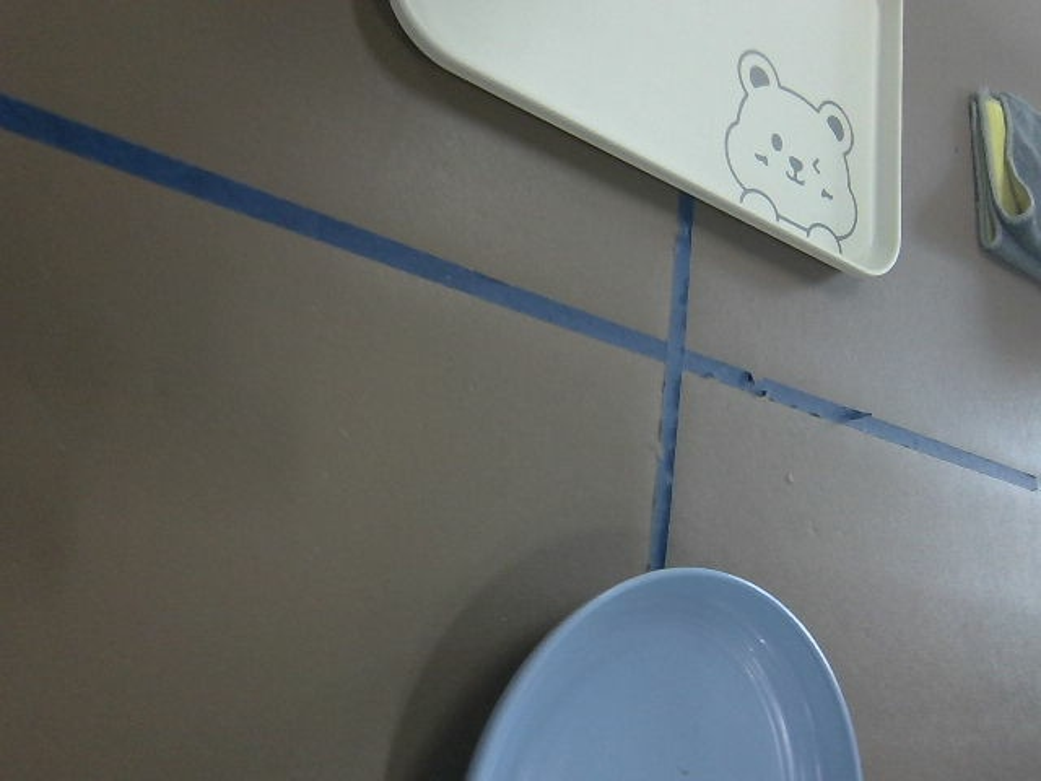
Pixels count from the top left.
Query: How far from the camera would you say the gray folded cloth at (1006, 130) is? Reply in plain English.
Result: Relative to the camera, the gray folded cloth at (1006, 130) sits at a depth of 50.4 cm.
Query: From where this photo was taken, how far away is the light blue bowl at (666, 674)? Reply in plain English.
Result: Judging by eye, the light blue bowl at (666, 674) is 29.6 cm from the camera.
